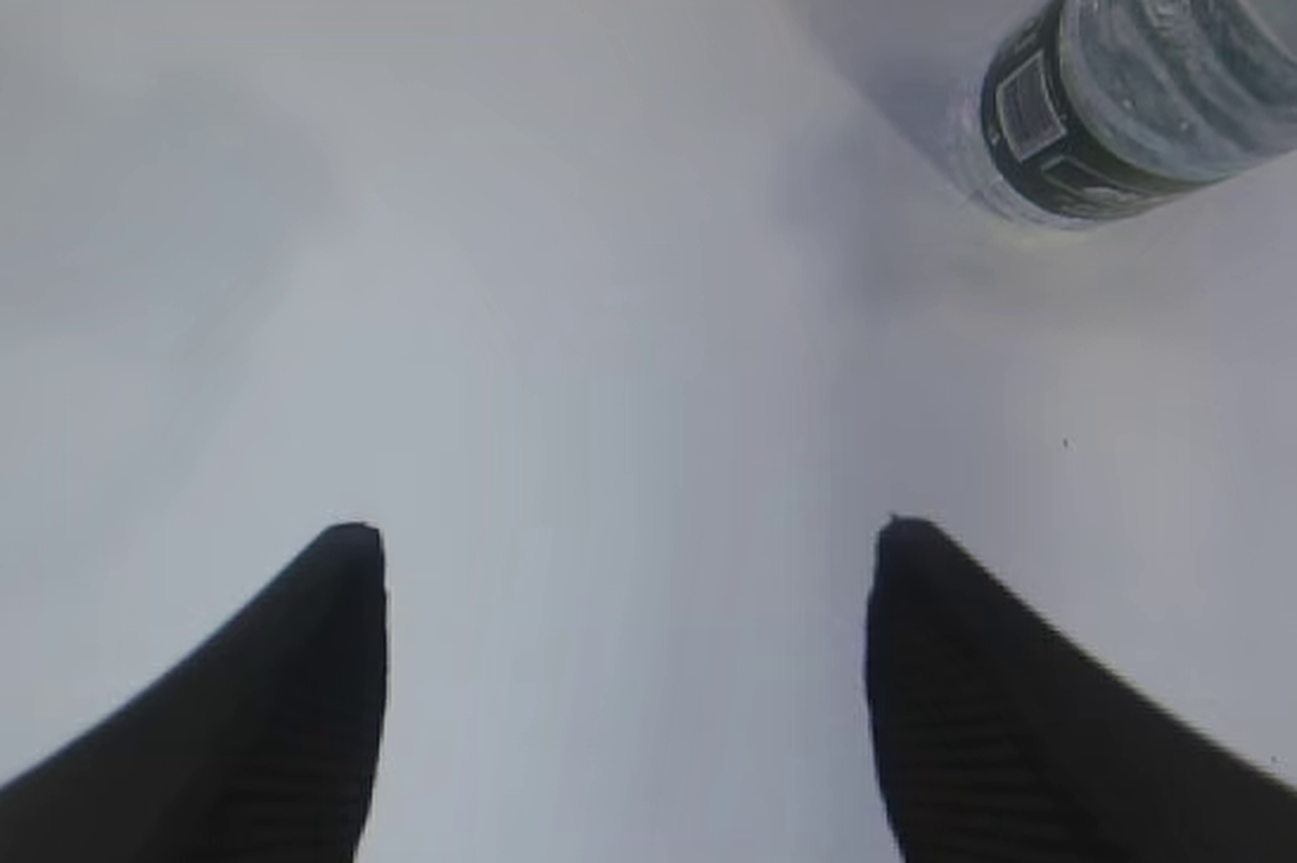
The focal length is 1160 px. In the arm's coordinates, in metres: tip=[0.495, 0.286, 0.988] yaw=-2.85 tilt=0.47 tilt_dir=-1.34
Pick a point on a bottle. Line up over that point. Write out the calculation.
Bottle: at (1198, 53)
Going straight down, the gripper lands at: (594, 490)
Error right in the picture ≈ 0.114 m
Error up in the picture ≈ 0.091 m
Picture right, in the arm's axes = (cos(yaw), sin(yaw)) = (cos(-2.85), sin(-2.85)) = (-0.958, -0.287)
Picture up, in the arm's axes = (-sin(yaw), cos(yaw)) = (0.287, -0.958)
Move = error right × picture right + error up × picture up = 0.114 × (-0.958, -0.287) + 0.091 × (0.287, -0.958) = (-0.083, -0.120) m
Goal = tip + move = (0.495, 0.286) + (-0.083, -0.120) = (0.412, 0.166) m
Length of the move = √((-0.083)² + (-0.120)²) = 0.146 m
Lined up already (within 0.02 m)? 0.146 ≥ 0.02, so no
